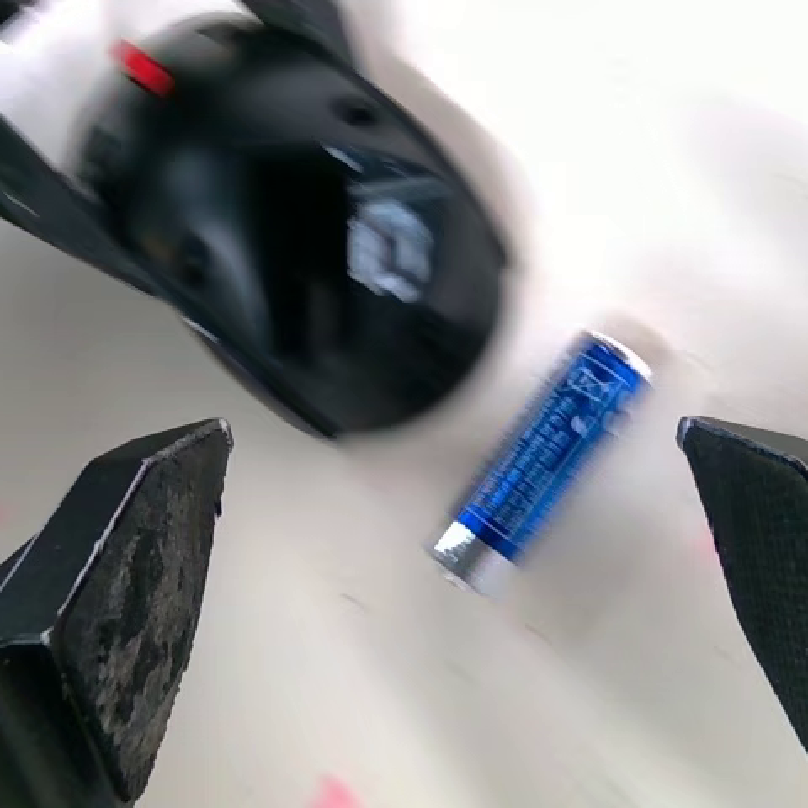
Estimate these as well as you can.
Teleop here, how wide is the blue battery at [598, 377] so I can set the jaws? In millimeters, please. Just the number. 14
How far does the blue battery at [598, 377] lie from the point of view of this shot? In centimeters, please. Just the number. 12.1
